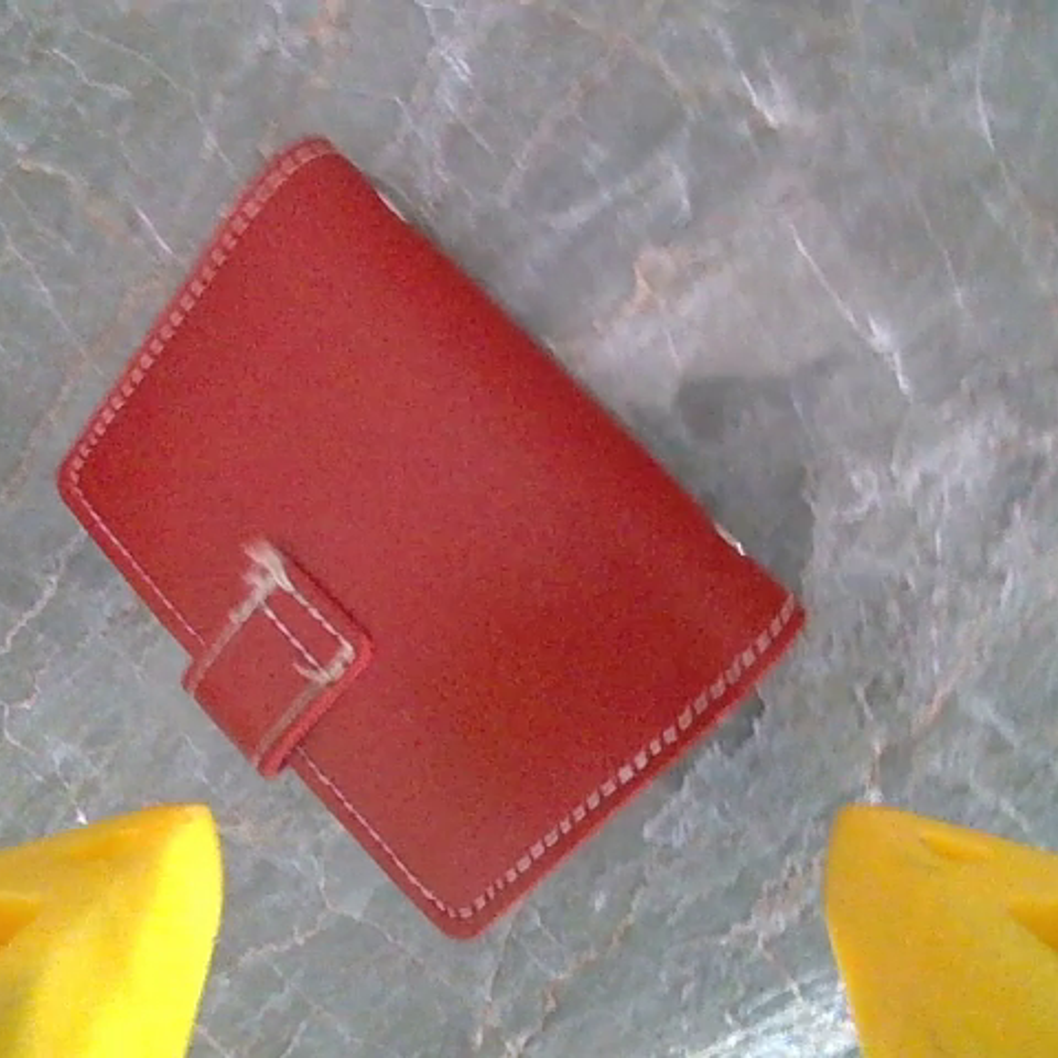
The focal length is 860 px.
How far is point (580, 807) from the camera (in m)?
0.125
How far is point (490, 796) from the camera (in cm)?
12.8
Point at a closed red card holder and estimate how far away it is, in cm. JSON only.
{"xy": [424, 530], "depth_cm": 12.8}
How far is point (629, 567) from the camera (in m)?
0.122
